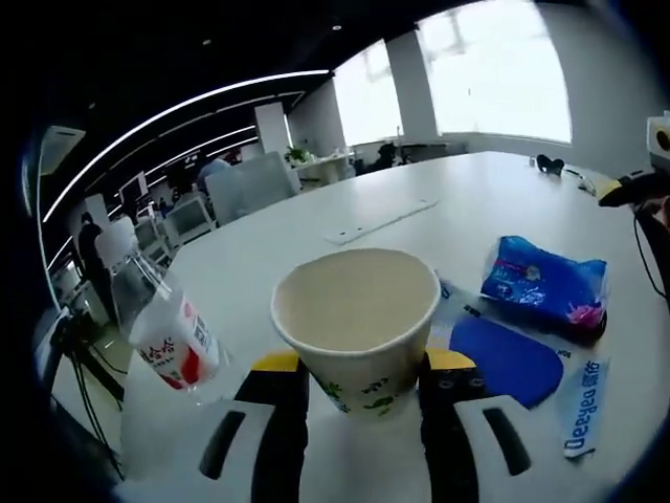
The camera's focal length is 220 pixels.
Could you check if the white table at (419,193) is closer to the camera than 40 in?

Yes.

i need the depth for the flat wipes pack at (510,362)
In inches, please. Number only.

5.1

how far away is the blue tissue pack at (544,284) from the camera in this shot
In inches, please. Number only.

6.2

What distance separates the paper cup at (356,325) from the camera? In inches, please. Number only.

4.5

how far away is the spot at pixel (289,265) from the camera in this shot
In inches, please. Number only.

14.2

